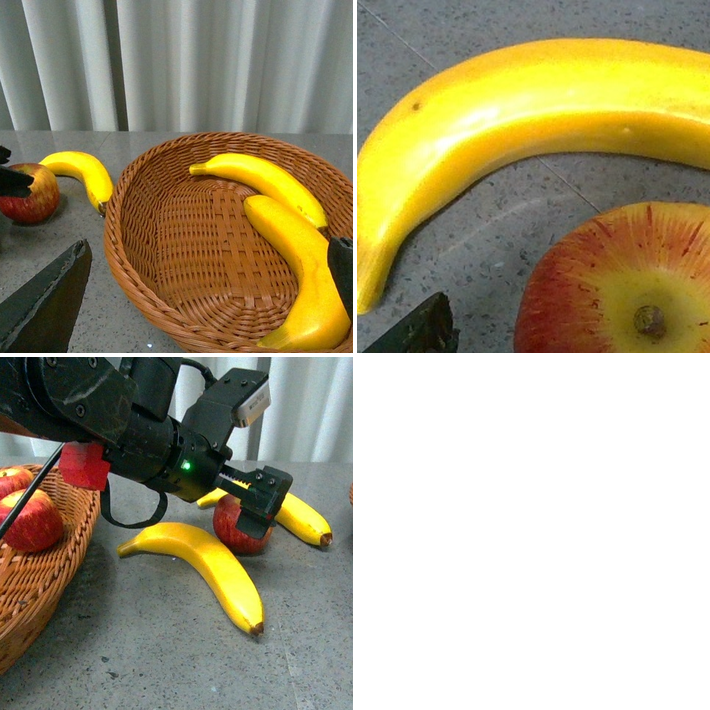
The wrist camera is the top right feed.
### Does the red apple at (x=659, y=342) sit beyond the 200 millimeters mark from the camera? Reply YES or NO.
NO

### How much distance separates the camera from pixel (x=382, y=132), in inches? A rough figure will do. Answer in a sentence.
Seen from the camera, pixel (x=382, y=132) lies at a depth of 7 inches.

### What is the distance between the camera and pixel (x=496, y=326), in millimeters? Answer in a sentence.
In camera coordinates, pixel (x=496, y=326) has a depth of 173 millimeters.

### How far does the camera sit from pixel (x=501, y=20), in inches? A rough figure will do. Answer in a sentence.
Pixel (x=501, y=20) has a depth from the camera of 10 inches.

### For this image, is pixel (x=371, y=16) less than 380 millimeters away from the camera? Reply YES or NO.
YES

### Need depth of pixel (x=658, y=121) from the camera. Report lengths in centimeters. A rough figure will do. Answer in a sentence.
The estimated depth of pixel (x=658, y=121) from the camera is 17 centimeters.

